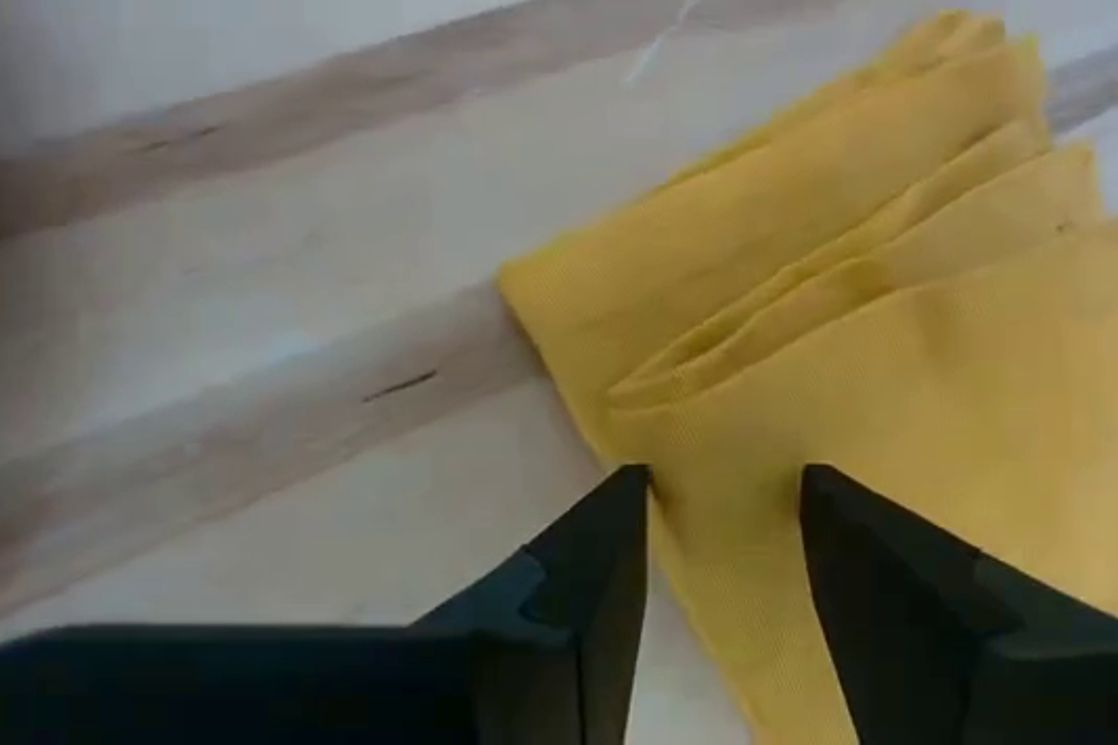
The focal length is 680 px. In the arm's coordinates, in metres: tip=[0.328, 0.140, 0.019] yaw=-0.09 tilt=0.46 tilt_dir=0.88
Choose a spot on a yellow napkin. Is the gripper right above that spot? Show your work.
Yellow napkin: at (871, 304)
Spot straight below the gripper: (695, 490)
Gap right in the image ≈ 0.033 m
Gap up in the image ≈ 0.033 m
Image right, in the arm's axes = (cos(yaw), sin(yaw)) = (cos(-0.09), sin(-0.09)) = (0.996, -0.090)
Image up, in the arm's axes = (-sin(yaw), cos(yaw)) = (0.090, 0.996)
Move = gap right × image right + gap up × image up = 0.033 × (0.996, -0.090) + 0.033 × (0.090, 0.996) = (0.036, 0.030) m
Goal = tip + move = (0.328, 0.140) + (0.036, 0.030) = (0.364, 0.170) m
Length of the move = √(0.036² + 0.030²) = 0.047 m
Lined up (within 0.02 m)? 0.047 ≥ 0.02, so no
